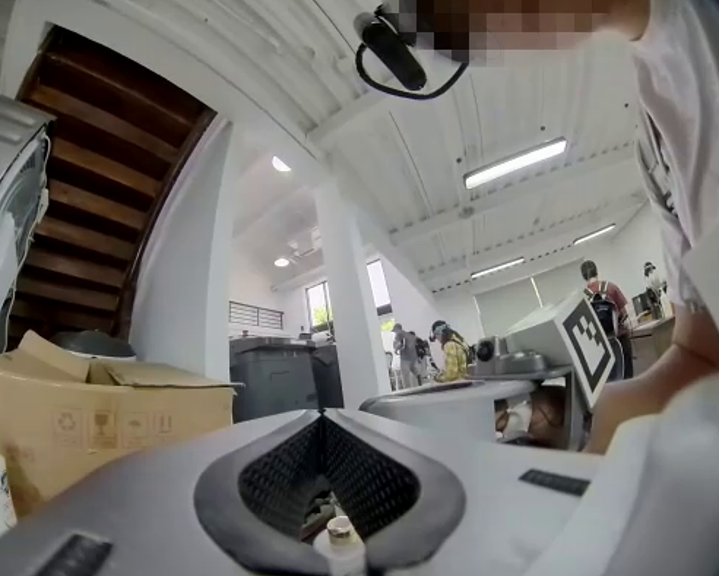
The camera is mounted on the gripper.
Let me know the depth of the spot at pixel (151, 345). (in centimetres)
About 95.2 cm.
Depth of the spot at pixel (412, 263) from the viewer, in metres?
I'd estimate 4.262 m.
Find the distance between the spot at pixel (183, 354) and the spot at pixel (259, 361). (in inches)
Roughly 13.6 in in a straight line.
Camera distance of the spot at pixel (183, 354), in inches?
About 27.0 in from the camera.
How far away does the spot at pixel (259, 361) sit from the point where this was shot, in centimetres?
Roughly 92.9 cm from the viewpoint.
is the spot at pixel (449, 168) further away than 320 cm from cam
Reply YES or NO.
NO
